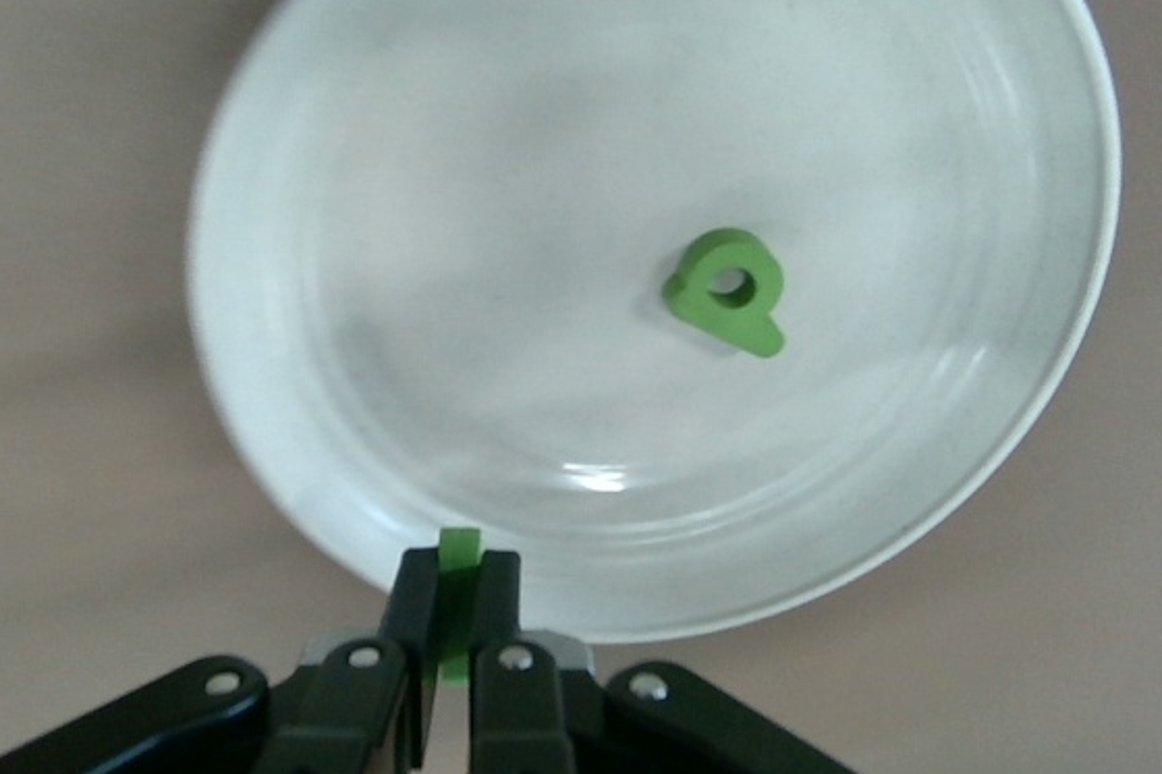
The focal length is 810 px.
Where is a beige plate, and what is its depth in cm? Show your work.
Pixel: (472, 137)
Edges: (191, 224), (1115, 224)
Size in the image = 1115 - 191 = 924 px
True size ≈ 19.0 cm
Distance from the camera = focal length · true size / size in the image = 810 · 19.0 / 924 = 16.7 cm
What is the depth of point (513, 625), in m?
0.13
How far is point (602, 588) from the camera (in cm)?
22.3
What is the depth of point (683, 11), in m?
0.16
